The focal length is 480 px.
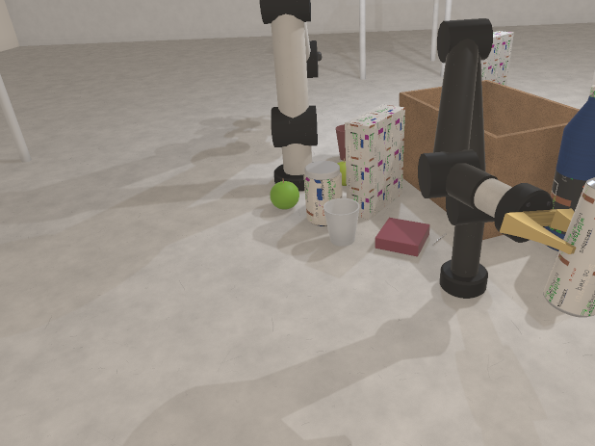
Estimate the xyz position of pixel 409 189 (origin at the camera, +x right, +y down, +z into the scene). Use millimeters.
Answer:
(286, -86, 1200)

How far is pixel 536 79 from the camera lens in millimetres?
2068

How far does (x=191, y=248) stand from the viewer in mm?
1030

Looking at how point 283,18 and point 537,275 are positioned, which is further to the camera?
point 283,18

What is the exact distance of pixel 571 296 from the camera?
1.512ft

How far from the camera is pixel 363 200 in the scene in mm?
1063

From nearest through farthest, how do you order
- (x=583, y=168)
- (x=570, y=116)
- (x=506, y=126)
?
1. (x=583, y=168)
2. (x=570, y=116)
3. (x=506, y=126)

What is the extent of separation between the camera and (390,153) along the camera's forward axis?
42.28 inches

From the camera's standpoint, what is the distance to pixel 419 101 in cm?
110.1

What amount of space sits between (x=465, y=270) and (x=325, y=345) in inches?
10.67

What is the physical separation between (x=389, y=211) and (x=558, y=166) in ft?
1.22

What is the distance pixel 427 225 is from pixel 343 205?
0.18m

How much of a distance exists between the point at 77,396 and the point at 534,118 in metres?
1.07

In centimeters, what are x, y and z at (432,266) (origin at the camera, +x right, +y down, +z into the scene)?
(25.9, 8.3, 90.3)

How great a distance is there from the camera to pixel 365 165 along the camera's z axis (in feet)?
3.34

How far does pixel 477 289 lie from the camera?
2.625ft
